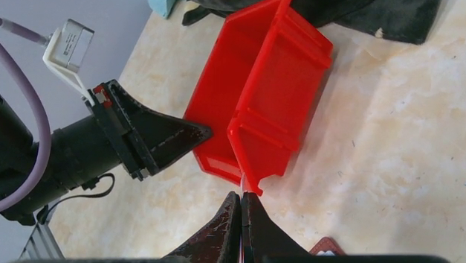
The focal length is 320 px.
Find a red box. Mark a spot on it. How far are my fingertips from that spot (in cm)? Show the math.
Where the fingertips would meet: pixel (244, 198), depth ≈ 14.9 cm
Red box: pixel (269, 62), depth ≈ 28.0 cm
Ahead = object depth − fingertip depth = 28.0 − 14.9 = 13.1 cm
Right of the fingertips ≈ 1.8 cm
Down from the fingertips ≈ -10.0 cm
Straight-line distance = √(ahead² + right² + down²) = √(13.1² + 1.8² + (-10.0)²) = 16.6 cm
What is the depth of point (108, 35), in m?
0.706
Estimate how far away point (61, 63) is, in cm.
26.9
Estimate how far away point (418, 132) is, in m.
0.271
